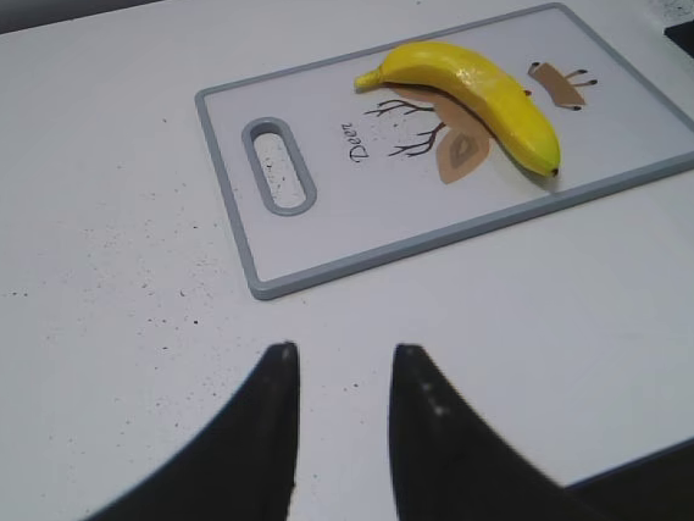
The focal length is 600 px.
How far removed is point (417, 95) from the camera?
508 millimetres

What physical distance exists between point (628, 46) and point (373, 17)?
236 millimetres

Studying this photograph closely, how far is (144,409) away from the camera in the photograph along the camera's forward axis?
357 mm

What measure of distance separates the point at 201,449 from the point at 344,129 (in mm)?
428

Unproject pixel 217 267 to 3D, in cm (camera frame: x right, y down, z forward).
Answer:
(-9.0, 0.5, 41.4)

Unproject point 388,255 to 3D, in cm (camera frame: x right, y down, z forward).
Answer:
(2.8, -0.3, 41.1)

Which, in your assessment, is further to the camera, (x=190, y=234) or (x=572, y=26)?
(x=572, y=26)

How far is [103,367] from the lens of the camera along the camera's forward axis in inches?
14.71

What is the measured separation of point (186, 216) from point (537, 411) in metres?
0.273

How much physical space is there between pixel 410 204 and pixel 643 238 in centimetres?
15.9

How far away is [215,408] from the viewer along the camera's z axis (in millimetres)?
356

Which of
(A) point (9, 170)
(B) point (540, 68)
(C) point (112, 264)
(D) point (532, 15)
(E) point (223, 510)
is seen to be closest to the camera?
(E) point (223, 510)

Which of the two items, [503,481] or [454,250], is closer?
[503,481]

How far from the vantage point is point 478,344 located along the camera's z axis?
37.4 centimetres

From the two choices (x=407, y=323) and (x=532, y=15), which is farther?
(x=532, y=15)

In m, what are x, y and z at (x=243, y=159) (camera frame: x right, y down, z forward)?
(-0.083, -0.081, 0.473)

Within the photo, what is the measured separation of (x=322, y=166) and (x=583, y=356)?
0.229 metres

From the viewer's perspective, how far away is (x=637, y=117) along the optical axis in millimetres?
483

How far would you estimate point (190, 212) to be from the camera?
1.457 ft

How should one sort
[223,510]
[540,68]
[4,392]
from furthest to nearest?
[540,68]
[4,392]
[223,510]

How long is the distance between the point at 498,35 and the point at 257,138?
0.819 feet

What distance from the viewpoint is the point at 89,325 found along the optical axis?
39.1 centimetres

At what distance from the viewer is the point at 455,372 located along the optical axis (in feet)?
1.193
